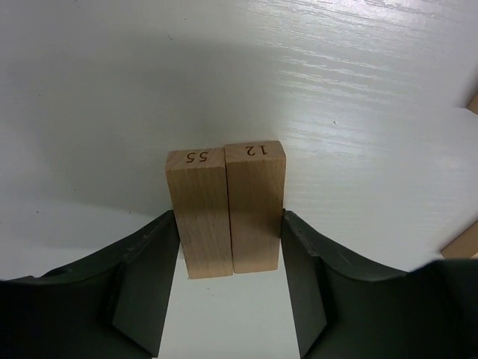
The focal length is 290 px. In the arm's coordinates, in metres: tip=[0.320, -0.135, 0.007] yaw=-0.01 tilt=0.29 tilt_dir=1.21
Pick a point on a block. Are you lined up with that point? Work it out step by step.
Block: pixel (256, 164)
Where the gripper would land: (228, 216)
Gap right in the image ≈ 0.012 m
Gap up in the image ≈ 0.038 m
Image right, in the arm's axes = (cos(yaw), sin(yaw)) = (cos(-0.01), sin(-0.01)) = (1.000, -0.010)
Image up, in the arm's axes = (-sin(yaw), cos(yaw)) = (0.010, 1.000)
Move = gap right * image right + gap up * image up = 0.012 * (1.000, -0.010) + 0.038 * (0.010, 1.000) = (0.012, 0.038) m
Target = tip + move = (0.320, -0.135) + (0.012, 0.038) = (0.332, -0.097) m
Length of the move = sqrt(0.012^2 + 0.038^2) = 0.040 m
Lined up (within 0.02 m)? 0.040 >= 0.02, so no
